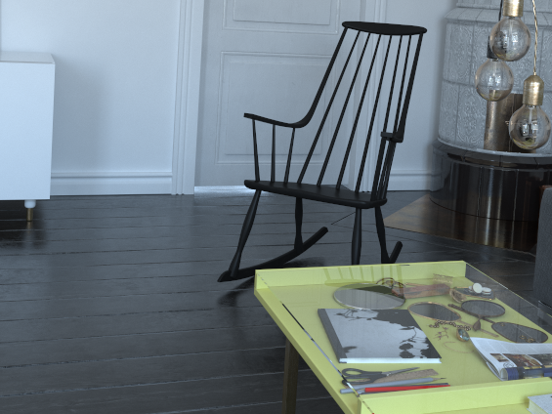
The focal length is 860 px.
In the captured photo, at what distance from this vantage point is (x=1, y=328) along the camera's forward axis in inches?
112

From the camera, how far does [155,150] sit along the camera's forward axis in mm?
4594

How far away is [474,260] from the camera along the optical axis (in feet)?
12.5

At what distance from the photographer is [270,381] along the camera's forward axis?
258cm

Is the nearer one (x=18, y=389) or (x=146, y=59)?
(x=18, y=389)

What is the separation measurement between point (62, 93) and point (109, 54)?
311 mm

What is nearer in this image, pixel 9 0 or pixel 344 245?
pixel 344 245

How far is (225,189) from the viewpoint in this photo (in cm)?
483

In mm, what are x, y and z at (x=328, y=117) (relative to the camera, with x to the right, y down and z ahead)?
(301, -508, 4899)

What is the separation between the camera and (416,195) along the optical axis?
16.3 feet

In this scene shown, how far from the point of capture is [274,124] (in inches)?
134

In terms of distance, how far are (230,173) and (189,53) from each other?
72cm

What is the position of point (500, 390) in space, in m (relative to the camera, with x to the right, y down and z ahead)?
(2.60, 2.08, 10.38)

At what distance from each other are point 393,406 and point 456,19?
6497 millimetres

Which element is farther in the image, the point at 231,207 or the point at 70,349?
the point at 231,207

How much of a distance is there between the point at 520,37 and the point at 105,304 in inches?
78.8

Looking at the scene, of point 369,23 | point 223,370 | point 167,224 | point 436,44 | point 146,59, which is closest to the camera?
point 223,370

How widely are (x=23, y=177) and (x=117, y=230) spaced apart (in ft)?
1.57

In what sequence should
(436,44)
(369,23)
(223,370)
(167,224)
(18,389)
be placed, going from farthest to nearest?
(436,44) → (167,224) → (369,23) → (223,370) → (18,389)

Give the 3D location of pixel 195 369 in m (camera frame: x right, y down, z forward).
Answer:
(-0.23, 0.47, 2.63)

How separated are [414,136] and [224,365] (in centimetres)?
269

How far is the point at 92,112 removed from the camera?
14.6 ft

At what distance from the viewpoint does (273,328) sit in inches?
116
